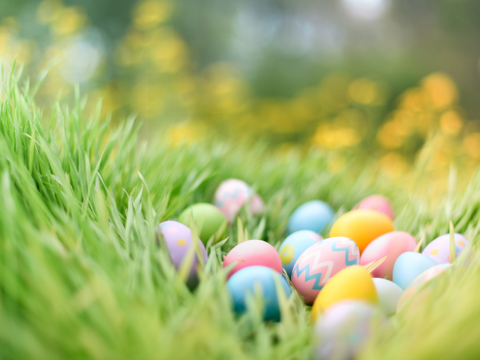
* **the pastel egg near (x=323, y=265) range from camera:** 35.0 cm.
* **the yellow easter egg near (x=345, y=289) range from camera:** 29.2 cm.
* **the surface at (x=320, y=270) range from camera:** 34.9 cm.
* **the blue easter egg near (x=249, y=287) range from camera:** 30.5 cm.
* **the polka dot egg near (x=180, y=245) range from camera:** 34.6 cm.
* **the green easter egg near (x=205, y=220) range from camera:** 41.8 cm.
